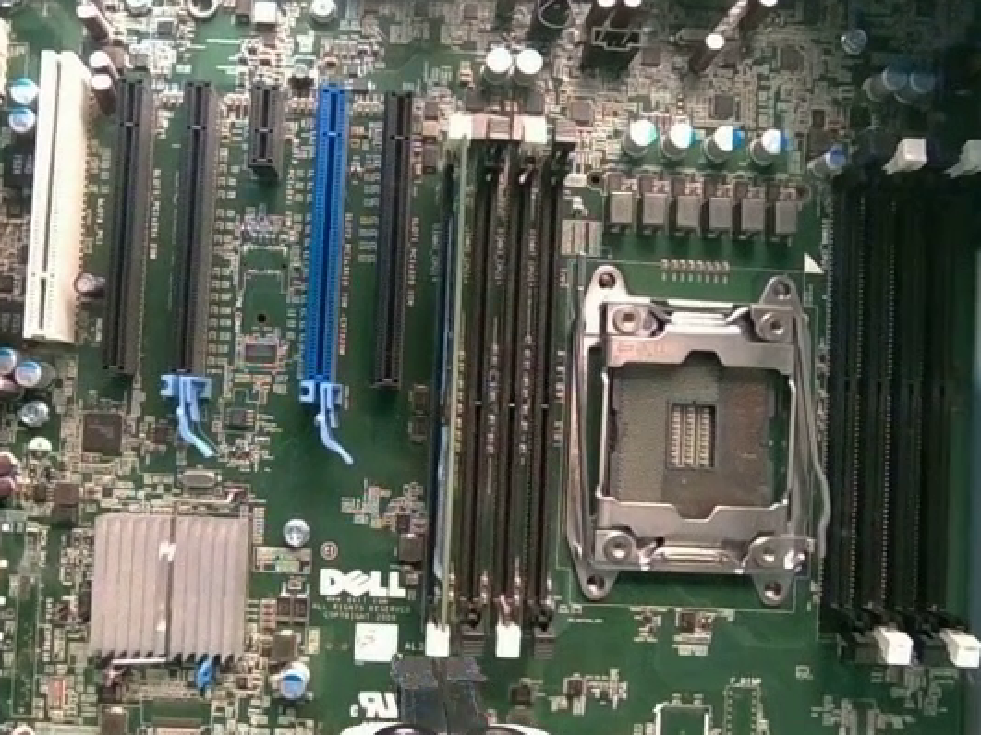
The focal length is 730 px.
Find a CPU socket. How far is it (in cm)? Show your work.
Location: (690, 396)
Edges: (688, 573), (695, 301)
Apparent size = sqrt((695 - 688)^2 + (573 - 301)^2) = 272 px
Physical size ≈ 8.4 cm
Depth = focal length * physical size / apparent size = 730 * 8.4 / 272 = 22.5 cm
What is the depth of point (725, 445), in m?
0.226
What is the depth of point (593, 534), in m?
0.222
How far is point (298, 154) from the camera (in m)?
0.229
